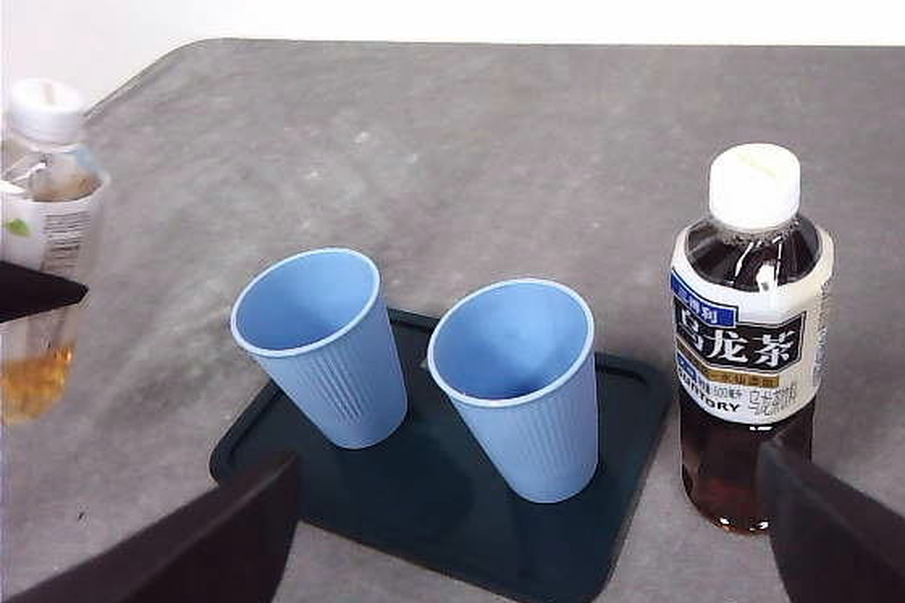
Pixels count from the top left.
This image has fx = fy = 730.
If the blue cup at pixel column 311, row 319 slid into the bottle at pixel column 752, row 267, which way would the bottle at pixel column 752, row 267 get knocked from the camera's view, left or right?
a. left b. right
b. right
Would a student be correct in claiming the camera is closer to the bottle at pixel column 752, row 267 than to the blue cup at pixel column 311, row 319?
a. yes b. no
a. yes
